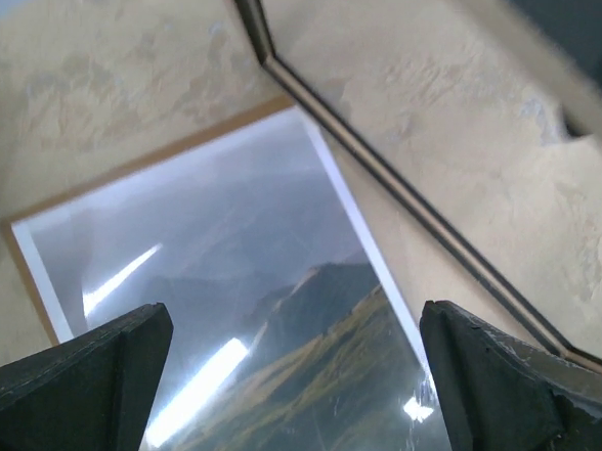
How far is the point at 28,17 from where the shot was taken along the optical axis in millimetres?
446

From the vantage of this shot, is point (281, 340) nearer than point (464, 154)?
Yes

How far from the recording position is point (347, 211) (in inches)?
16.91

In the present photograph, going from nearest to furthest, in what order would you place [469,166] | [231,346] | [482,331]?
[482,331]
[231,346]
[469,166]

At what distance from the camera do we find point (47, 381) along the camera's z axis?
0.083 meters

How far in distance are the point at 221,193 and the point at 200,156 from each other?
42 millimetres

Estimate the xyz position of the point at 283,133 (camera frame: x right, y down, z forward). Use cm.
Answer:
(-1.7, -9.1, 43.9)

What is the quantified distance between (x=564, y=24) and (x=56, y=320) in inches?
16.89

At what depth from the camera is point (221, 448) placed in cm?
38.9

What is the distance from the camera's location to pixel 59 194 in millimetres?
419

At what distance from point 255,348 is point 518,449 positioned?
338 millimetres

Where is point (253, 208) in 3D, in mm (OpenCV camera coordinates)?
(-45, -16, 424)

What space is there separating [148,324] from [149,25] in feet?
1.341

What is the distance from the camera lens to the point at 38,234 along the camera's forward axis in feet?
1.345

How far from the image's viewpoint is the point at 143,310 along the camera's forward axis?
13.5 cm

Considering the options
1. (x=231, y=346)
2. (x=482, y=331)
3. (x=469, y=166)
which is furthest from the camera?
(x=469, y=166)

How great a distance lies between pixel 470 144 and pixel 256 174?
0.222 meters

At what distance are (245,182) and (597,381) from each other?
0.373 m

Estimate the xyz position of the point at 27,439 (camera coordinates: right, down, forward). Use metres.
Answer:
(-0.048, 0.038, 0.078)

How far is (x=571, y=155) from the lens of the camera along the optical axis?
1.494ft

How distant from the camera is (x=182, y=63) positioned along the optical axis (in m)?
0.447

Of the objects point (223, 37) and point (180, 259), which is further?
point (223, 37)
